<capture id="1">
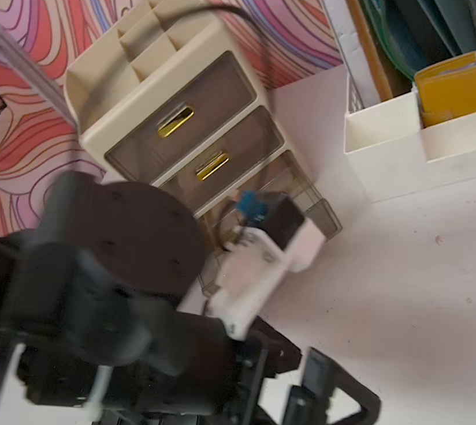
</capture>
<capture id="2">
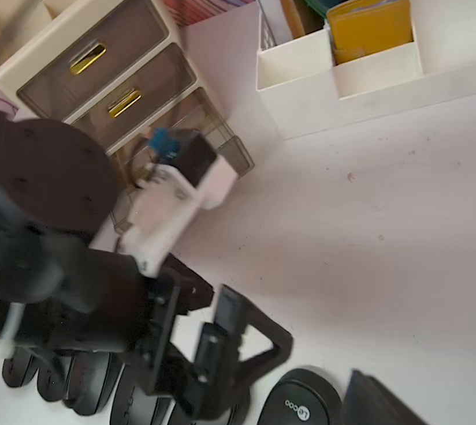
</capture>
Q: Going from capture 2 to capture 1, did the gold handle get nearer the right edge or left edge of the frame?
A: Right edge
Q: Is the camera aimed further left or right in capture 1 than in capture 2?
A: Left
